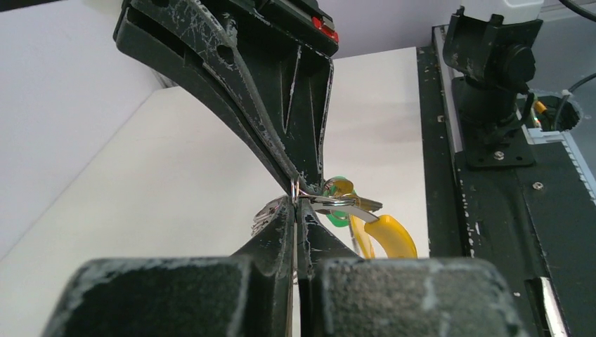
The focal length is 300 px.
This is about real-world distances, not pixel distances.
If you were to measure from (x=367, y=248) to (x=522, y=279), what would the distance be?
0.20 metres

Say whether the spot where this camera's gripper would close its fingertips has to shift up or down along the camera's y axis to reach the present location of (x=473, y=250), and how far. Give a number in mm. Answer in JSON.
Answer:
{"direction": "down", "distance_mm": 64}

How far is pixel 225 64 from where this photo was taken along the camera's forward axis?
13.8cm

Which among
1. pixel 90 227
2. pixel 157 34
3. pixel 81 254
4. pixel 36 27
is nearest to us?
pixel 157 34

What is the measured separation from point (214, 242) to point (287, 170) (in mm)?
306

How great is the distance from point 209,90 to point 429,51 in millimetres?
581

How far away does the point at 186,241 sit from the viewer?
434 millimetres

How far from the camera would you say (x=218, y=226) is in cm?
43.6

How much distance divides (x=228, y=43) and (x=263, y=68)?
27 mm

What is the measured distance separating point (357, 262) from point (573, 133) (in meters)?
0.47

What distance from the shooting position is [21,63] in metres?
0.57

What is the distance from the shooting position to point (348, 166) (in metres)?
0.44

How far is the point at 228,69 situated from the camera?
139 millimetres

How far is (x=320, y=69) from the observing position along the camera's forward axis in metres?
0.17

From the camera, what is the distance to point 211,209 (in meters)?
0.47

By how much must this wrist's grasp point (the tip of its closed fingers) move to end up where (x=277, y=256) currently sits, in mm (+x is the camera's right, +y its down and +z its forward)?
(-4, 5, -71)

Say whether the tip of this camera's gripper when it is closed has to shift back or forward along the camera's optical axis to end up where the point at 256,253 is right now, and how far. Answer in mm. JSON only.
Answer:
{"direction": "back", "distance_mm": 68}

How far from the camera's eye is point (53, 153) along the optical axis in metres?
0.61

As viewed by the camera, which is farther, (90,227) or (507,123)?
(90,227)

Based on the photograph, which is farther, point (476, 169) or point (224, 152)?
point (224, 152)

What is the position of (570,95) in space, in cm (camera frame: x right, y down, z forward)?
(36.3, -10.2, 40.4)

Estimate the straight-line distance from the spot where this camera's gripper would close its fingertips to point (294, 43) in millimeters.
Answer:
84

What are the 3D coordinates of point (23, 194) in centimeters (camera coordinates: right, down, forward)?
(-52.3, 4.4, 56.6)

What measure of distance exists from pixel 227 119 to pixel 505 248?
0.30 metres

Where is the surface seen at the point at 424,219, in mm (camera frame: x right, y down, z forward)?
(143, 56, 350)

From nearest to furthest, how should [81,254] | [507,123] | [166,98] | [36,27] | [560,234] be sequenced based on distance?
[560,234] → [507,123] → [81,254] → [36,27] → [166,98]

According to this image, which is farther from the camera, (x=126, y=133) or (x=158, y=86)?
(x=158, y=86)
